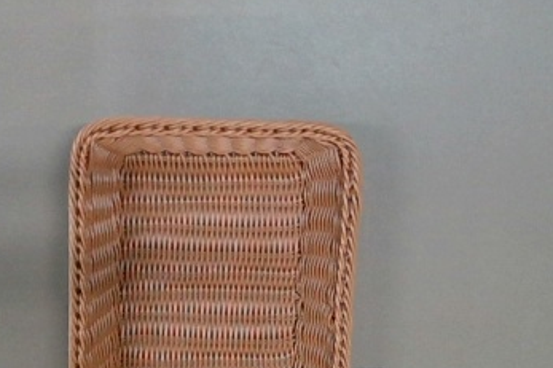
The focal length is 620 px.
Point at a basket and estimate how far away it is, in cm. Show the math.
Position in the image: (214, 228)
Edge pixels: (71, 308), (351, 310)
Apparent size = √((351 - 71)² + (310 - 308)²) = 280 px
Actual size ≈ 24.3 cm
Depth = focal length · actual size / apparent size = 620 · 24.3 / 280 = 53.8 cm
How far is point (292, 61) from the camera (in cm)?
57.1
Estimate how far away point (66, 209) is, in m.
0.58
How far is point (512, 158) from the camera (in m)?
0.58
